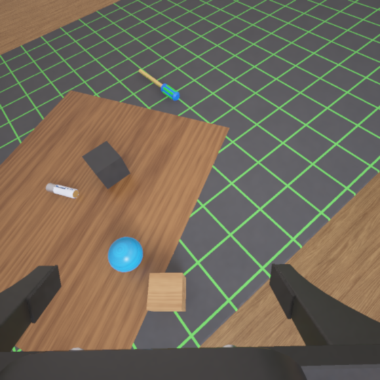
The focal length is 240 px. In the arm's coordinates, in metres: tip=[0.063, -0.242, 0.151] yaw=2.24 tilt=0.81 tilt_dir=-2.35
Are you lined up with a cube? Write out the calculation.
Cube: at (166, 291)
Where the gripper would land if lowered vertically: (198, 305)
Gap right in the image ≈ -0.031 m
Gap up in the image ≈ 0.011 m
Image right, in the arm's axes = (cos(yaw), sin(yaw)) = (cos(2.24), sin(2.24)) = (-0.620, 0.784)
Image up, in the arm's axes = (-sin(yaw), cos(yaw)) = (-0.784, -0.620)
Move = gap right × image right + gap up × image up = -0.031 × (-0.620, 0.784) + 0.011 × (-0.784, -0.620) = (0.011, -0.031) m
Target = tip + move = (0.063, -0.242) + (0.011, -0.031) = (0.074, -0.273) m
Distance to move = √(0.011² + (-0.031)²) = 0.033 m
Lined up (within 0.02 m)? 0.033 ≥ 0.02, so no
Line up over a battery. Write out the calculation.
Battery: at (62, 190)
Where the gripper would land if lowered vertically: (198, 305)
Gap right in the image ≈ -0.203 m
Gap up in the image ≈ 0.163 m
Image right, in the arm's axes = (cos(yaw), sin(yaw)) = (cos(2.24), sin(2.24)) = (-0.620, 0.784)
Image up, in the arm's axes = (-sin(yaw), cos(yaw)) = (-0.784, -0.620)
Move = gap right × image right + gap up × image up = -0.203 × (-0.620, 0.784) + 0.163 × (-0.784, -0.620) = (-0.002, -0.260) m
Target = tip + move = (0.063, -0.242) + (-0.002, -0.260) = (0.061, -0.502) m
Distance to move = √((-0.002)² + (-0.260)²) = 0.260 m
Lined up before moving (within 0.02 m)? 0.260 ≥ 0.02, so no
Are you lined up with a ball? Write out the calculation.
Ball: at (125, 253)
Where the gripper would land if lowered vertically: (198, 305)
Gap right in the image ≈ -0.082 m
Gap up in the image ≈ 0.053 m
Image right, in the arm's axes = (cos(yaw), sin(yaw)) = (cos(2.24), sin(2.24)) = (-0.620, 0.784)
Image up, in the arm's axes = (-sin(yaw), cos(yaw)) = (-0.784, -0.620)
Move = gap right × image right + gap up × image up = -0.082 × (-0.620, 0.784) + 0.053 × (-0.784, -0.620) = (0.009, -0.097) m
Target = tip + move = (0.063, -0.242) + (0.009, -0.097) = (0.072, -0.339) m
Distance to move = √(0.009² + (-0.097)²) = 0.097 m
Lined up (within 0.02 m)? 0.097 ≥ 0.02, so no
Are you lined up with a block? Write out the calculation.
Block: at (106, 164)
Where the gripper would land if lowered vertically: (198, 305)
Gap right in the image ≈ -0.123 m
Gap up in the image ≈ 0.184 m
Image right, in the arm's axes = (cos(yaw), sin(yaw)) = (cos(2.24), sin(2.24)) = (-0.620, 0.784)
Image up, in the arm's axes = (-sin(yaw), cos(yaw)) = (-0.784, -0.620)
Move = gap right × image right + gap up × image up = -0.123 × (-0.620, 0.784) + 0.184 × (-0.784, -0.620) = (-0.068, -0.211) m
Target = tip + move = (0.063, -0.242) + (-0.068, -0.211) = (-0.005, -0.453) m
Distance to move = √((-0.068)² + (-0.211)²) = 0.222 m
Lined up (within 0.02 m)? 0.222 ≥ 0.02, so no
